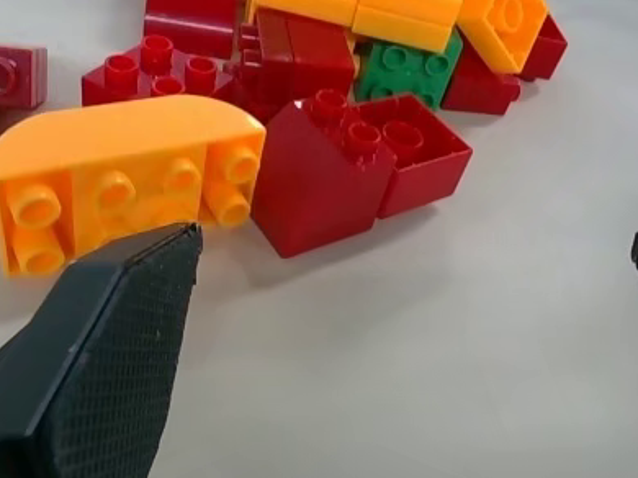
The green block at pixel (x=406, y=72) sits 22.2 centimetres from the camera.
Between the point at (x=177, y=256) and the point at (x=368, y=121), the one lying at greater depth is the point at (x=368, y=121).
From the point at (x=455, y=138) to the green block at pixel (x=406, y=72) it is 4.0 centimetres.
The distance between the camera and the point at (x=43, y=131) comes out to 14.0 centimetres.
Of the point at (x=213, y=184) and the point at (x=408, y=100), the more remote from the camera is the point at (x=408, y=100).
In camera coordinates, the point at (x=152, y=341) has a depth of 8.4 centimetres.
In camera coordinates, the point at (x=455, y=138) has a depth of 19.5 centimetres.
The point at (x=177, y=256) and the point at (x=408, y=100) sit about 12.3 centimetres from each other.
